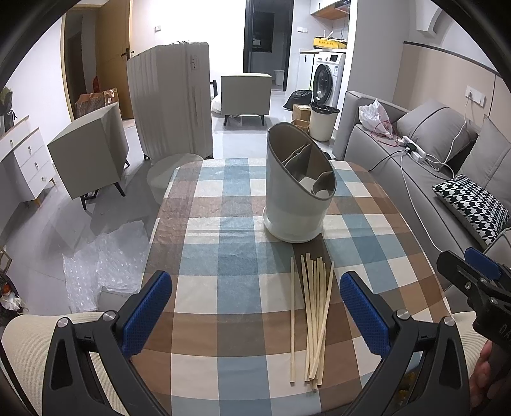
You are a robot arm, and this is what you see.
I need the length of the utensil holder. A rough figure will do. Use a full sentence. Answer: From one end to the other, the utensil holder is roughly 188 millimeters.
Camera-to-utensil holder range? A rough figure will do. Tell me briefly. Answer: The depth of the utensil holder is 255 millimeters.
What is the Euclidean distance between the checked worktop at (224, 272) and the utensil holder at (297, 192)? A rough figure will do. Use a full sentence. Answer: The direct distance between the checked worktop and the utensil holder works out to 162 millimeters.
